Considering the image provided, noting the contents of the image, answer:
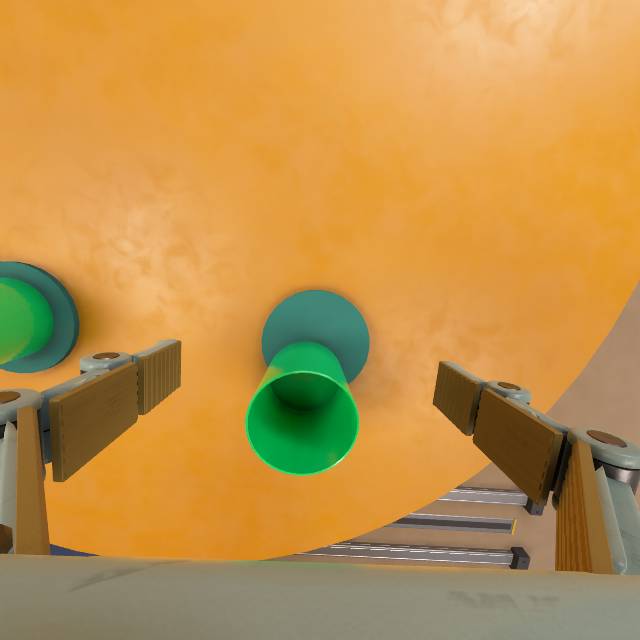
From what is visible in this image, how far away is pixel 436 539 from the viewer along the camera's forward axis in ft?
3.05

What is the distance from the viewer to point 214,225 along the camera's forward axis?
1.100 feet

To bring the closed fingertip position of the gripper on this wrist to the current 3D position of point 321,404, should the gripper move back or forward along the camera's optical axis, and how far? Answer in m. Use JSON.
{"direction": "forward", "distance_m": 0.168}

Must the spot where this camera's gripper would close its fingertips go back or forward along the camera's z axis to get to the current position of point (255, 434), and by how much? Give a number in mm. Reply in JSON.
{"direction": "forward", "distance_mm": 67}

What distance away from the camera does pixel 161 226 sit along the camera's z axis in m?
0.33

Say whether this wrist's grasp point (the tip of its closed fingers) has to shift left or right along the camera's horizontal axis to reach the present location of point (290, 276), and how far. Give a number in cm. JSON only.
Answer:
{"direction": "left", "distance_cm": 3.1}

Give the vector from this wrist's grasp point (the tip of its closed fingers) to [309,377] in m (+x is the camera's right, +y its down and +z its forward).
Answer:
(-0.008, 0.036, 0.161)

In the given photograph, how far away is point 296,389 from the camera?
360mm

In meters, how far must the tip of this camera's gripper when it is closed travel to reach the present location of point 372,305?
0.18

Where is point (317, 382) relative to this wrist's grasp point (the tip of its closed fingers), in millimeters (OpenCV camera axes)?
(3, 43, 163)

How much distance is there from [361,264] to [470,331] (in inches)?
6.60

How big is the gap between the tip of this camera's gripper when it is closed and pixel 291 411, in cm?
18.1

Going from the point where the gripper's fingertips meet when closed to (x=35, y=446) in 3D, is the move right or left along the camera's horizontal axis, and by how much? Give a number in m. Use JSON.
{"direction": "left", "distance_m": 0.069}

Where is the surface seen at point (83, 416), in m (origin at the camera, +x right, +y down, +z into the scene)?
(-0.091, 0.037, 0.109)

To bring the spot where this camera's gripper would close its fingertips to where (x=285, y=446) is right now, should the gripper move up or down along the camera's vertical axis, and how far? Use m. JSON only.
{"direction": "down", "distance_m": 0.092}

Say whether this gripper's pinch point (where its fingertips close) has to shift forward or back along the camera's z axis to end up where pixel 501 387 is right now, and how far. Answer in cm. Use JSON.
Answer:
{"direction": "back", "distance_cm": 4.5}

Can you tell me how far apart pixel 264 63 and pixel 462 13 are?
220 mm

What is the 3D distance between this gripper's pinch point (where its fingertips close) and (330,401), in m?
0.18

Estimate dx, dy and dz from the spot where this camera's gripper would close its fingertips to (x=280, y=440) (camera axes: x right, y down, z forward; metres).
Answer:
(-0.035, 0.088, 0.097)

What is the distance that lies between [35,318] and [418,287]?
0.44m
